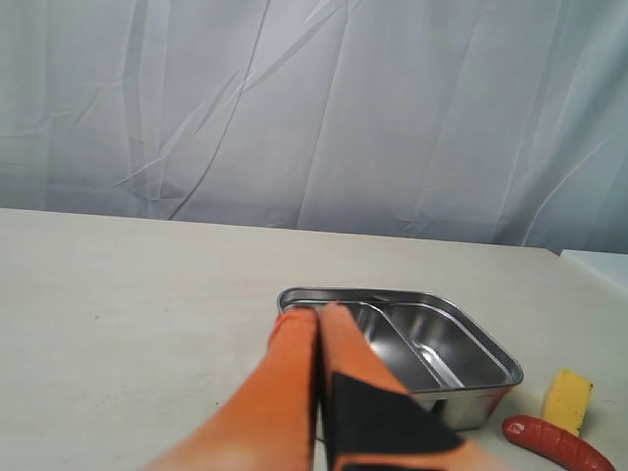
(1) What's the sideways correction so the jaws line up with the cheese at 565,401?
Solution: Right 23.6 cm
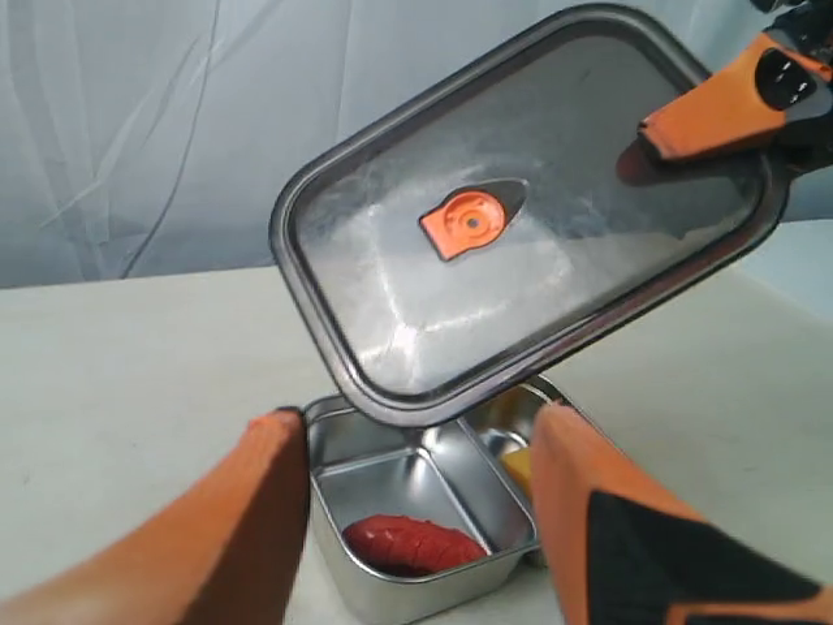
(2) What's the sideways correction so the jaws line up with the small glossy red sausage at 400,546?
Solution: Left 1.0 cm
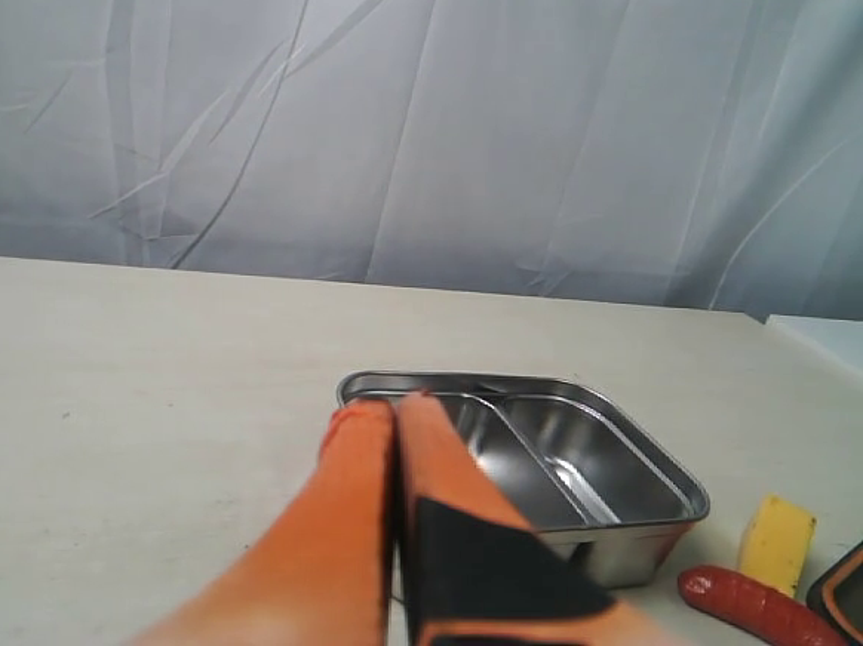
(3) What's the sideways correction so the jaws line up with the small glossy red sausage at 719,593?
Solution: Right 19.2 cm
